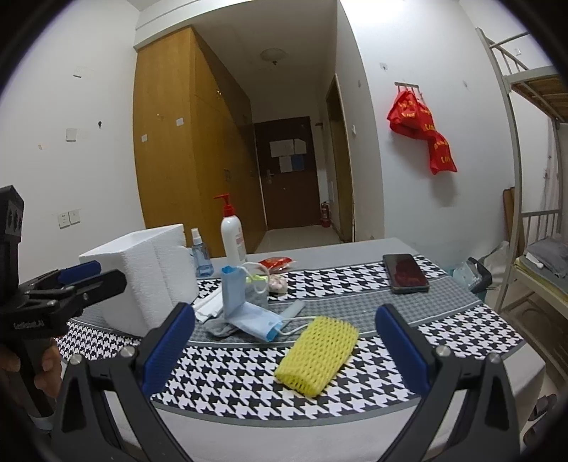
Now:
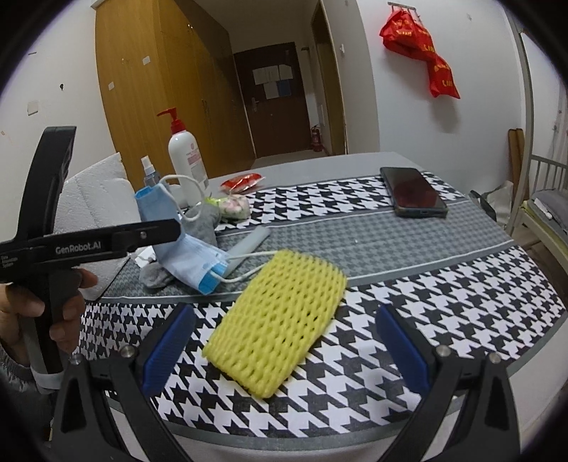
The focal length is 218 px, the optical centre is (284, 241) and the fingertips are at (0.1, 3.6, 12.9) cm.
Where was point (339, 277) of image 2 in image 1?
[355, 331]
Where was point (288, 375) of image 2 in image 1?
[326, 384]
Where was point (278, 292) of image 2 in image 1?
[321, 338]
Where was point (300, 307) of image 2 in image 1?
[334, 346]
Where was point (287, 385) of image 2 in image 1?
[326, 389]
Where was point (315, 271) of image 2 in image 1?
[341, 327]
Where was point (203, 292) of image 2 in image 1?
[267, 340]
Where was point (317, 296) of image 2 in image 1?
[343, 341]
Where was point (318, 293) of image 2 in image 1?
[343, 339]
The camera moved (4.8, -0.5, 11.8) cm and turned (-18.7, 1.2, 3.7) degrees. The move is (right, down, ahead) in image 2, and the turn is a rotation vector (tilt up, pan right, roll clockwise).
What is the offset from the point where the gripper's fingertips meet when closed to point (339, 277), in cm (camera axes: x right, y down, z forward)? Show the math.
In image 1: (355, 331)
Lens distortion: too large to triangulate
Depth by eye ≈ 16.4 cm
Right of the camera ≈ 4.3 cm
Down from the camera ≈ 2.8 cm
Offset = (right, down, depth) - fingertips = (4.3, 2.8, 16.4) - (0.1, 3.6, 12.9) = (4.2, -0.8, 3.5) cm
Would closing now pinch that exact spot? no
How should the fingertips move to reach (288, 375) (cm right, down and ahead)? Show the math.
In image 1: (326, 384)
Lens distortion: too large to triangulate
Depth by eye ≈ 11.6 cm
Right of the camera ≈ 0.2 cm
Down from the camera ≈ 8.2 cm
Offset = (right, down, depth) - fingertips = (0.2, 8.2, 11.6) - (0.1, 3.6, 12.9) = (0.1, 4.6, -1.3) cm
Would closing now pinch that exact spot? no
